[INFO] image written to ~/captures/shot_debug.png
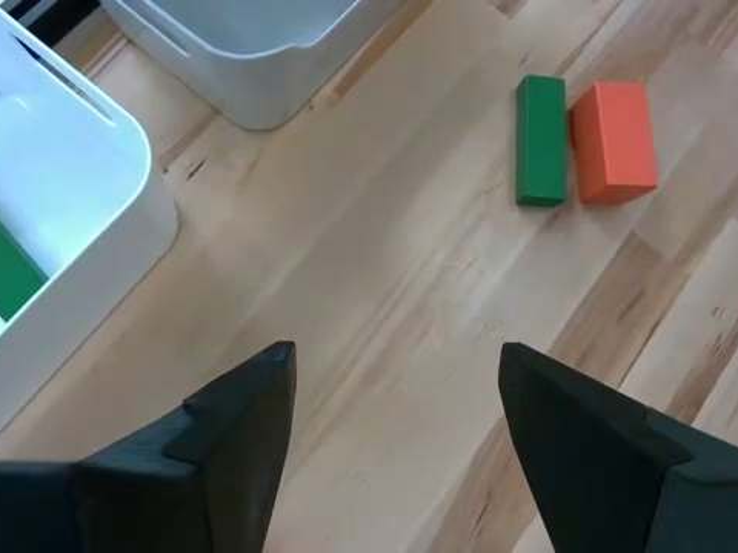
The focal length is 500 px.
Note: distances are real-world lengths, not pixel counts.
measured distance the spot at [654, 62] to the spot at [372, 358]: 25.4 cm
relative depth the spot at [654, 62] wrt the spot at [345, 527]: 7.3 cm
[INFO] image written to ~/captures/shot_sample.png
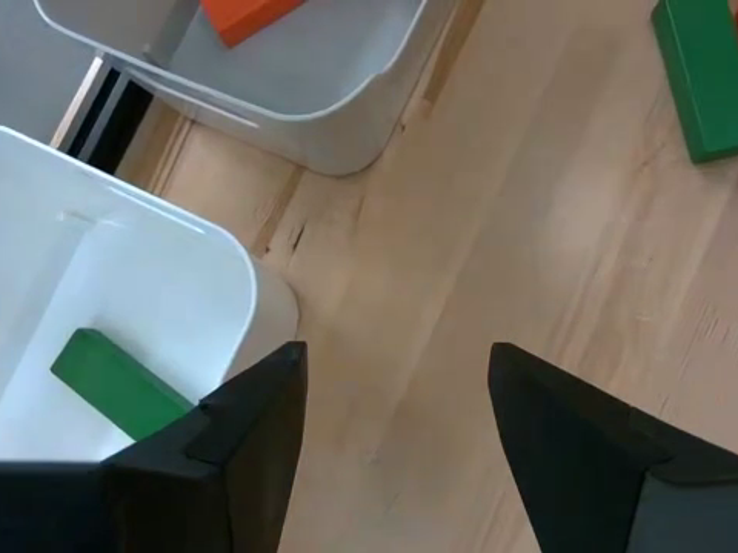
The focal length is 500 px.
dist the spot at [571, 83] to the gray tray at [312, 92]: 12.0 cm
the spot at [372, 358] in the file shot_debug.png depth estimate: 25.4 cm
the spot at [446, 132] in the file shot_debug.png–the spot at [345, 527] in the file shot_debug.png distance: 21.5 cm
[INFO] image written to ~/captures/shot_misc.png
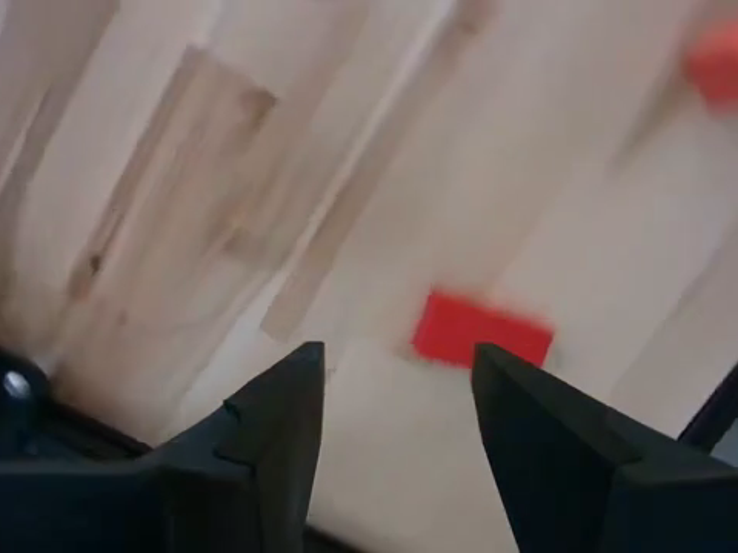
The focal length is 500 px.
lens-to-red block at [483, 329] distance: 24.3 cm
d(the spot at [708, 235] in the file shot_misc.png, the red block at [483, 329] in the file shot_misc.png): 12.6 cm
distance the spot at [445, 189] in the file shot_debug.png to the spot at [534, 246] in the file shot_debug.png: 5.9 cm
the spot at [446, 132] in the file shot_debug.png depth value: 28.3 cm
